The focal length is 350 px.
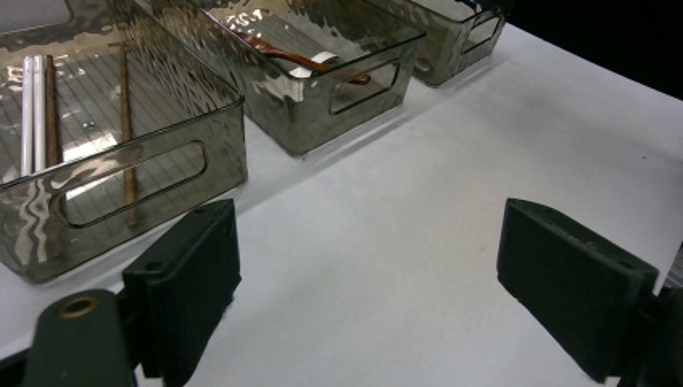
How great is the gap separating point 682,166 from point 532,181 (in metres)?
0.188

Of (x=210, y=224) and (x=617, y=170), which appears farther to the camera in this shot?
(x=617, y=170)

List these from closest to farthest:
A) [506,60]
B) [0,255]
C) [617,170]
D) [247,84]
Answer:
1. [0,255]
2. [247,84]
3. [617,170]
4. [506,60]

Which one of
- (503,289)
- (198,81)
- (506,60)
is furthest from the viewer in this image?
(506,60)

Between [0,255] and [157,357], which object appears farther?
[0,255]

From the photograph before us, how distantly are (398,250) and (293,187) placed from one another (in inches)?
3.76

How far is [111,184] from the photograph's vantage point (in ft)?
0.839

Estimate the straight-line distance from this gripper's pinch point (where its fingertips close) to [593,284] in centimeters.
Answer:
6.1

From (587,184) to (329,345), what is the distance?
28.6cm

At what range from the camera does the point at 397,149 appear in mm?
326

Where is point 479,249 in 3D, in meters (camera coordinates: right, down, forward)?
(0.104, 0.042, 0.264)

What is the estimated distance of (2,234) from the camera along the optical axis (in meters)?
0.169

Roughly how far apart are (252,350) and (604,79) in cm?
55.5

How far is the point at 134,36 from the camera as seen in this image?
337 millimetres

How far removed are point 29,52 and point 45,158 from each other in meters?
0.159

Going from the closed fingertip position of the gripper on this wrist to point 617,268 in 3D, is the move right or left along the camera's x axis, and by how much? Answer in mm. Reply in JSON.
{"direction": "right", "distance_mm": 41}

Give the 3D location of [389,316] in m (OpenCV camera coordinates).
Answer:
(0.030, 0.078, 0.221)

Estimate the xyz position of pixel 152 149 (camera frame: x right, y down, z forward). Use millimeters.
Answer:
(-106, -25, 195)

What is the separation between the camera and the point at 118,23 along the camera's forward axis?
358 millimetres

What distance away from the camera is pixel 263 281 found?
22.6 cm

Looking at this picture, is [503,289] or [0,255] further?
[503,289]

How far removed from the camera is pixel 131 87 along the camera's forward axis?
332 mm

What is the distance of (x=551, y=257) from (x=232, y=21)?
1.534 feet

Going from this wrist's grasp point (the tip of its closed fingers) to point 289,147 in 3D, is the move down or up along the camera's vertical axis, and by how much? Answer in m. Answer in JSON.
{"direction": "up", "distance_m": 0.047}

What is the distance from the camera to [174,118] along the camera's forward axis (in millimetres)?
310

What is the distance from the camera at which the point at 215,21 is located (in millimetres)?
288

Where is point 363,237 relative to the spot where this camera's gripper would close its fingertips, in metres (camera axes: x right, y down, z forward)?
(0.006, 0.025, 0.144)
